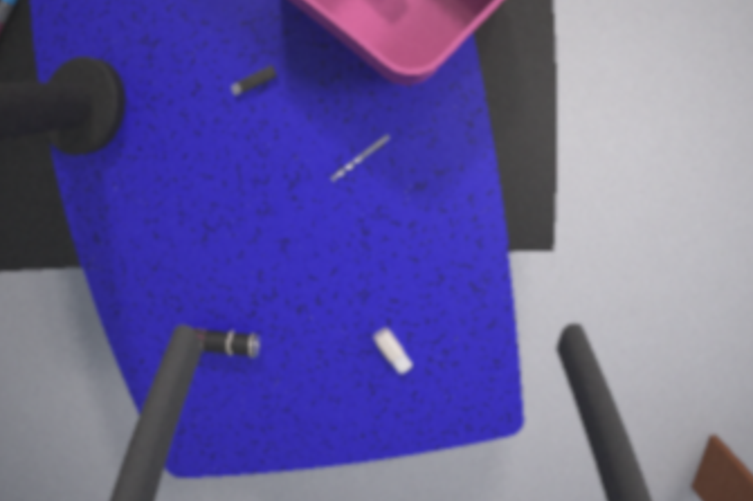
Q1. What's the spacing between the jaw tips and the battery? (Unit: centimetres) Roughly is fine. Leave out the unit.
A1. 30

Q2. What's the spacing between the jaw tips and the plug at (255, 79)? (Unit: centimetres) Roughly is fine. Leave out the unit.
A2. 29

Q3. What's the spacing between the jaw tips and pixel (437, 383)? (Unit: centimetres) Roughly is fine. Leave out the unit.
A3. 31

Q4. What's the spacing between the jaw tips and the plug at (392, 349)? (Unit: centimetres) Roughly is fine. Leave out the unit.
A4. 28

